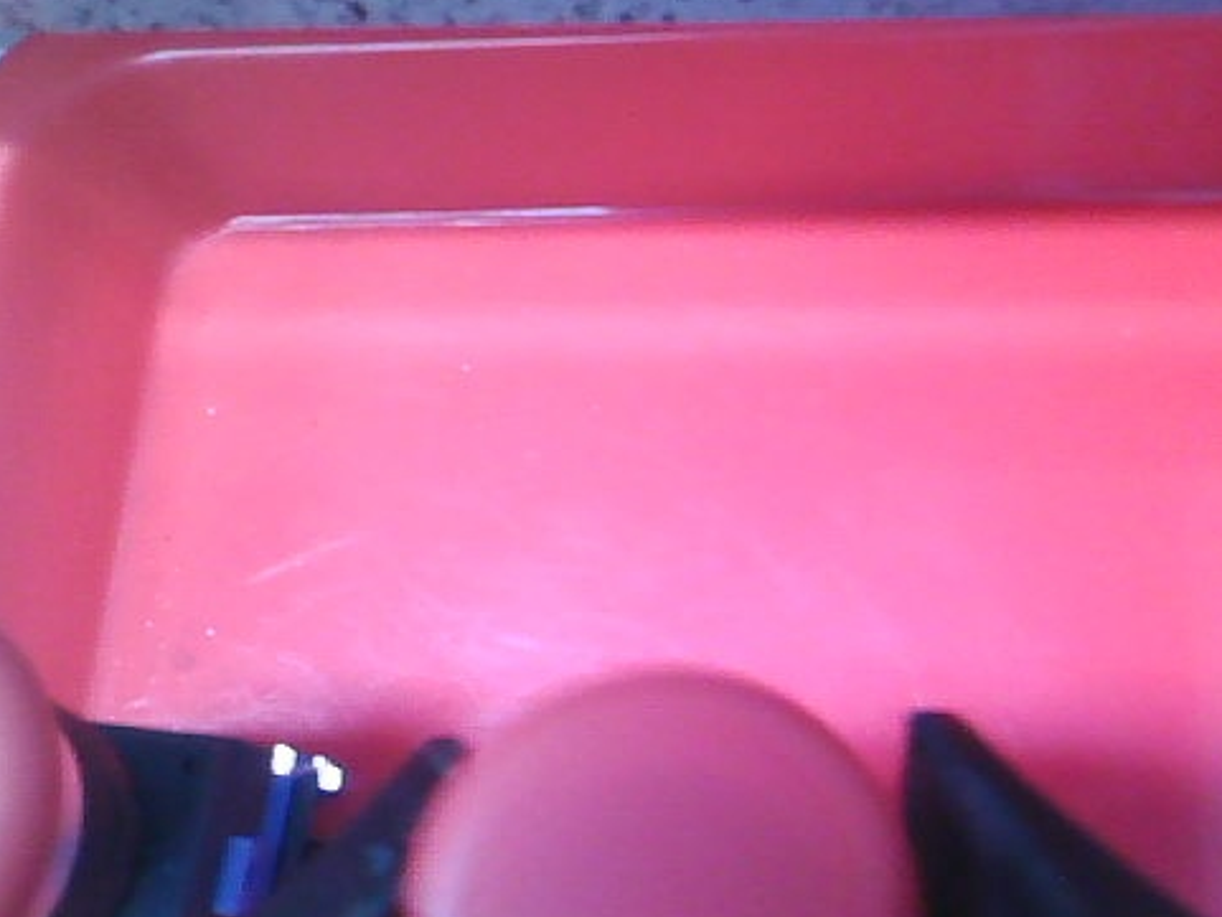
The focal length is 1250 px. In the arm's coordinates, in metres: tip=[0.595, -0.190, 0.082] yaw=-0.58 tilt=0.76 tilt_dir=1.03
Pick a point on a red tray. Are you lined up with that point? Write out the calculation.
Red tray: at (346, 394)
Spot straight below the gripper: (707, 824)
Error right in the image ~ -0.055 m
Error up in the image ~ 0.073 m
Image right, in the arm's axes = (cos(yaw), sin(yaw)) = (cos(-0.58), sin(-0.58)) = (0.836, -0.548)
Image up, in the arm's axes = (-sin(yaw), cos(yaw)) = (0.548, 0.836)
Move = error right * image right + error up * image up = -0.055 * (0.836, -0.548) + 0.073 * (0.548, 0.836) = (-0.006, 0.091) m
Target = tip + move = (0.595, -0.190) + (-0.006, 0.091) = (0.589, -0.099) m
Length of the move = sqrt((-0.006)**2 + 0.091**2) = 0.091 m
Lined up (within 0.02 m)? 0.091 >= 0.02, so no
